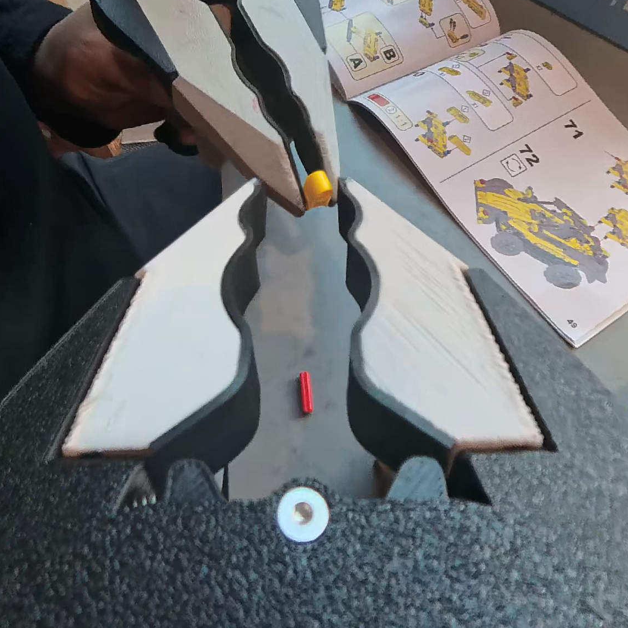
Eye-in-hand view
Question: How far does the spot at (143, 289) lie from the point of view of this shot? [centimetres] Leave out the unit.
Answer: 9.0

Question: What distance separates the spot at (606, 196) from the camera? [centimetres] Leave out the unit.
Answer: 23.6

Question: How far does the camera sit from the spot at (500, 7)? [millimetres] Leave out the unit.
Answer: 292

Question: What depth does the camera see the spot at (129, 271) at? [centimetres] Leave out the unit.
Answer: 31.6

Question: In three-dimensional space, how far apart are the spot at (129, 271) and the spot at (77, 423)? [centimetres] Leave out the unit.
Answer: 27.0

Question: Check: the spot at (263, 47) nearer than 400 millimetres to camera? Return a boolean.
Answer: True

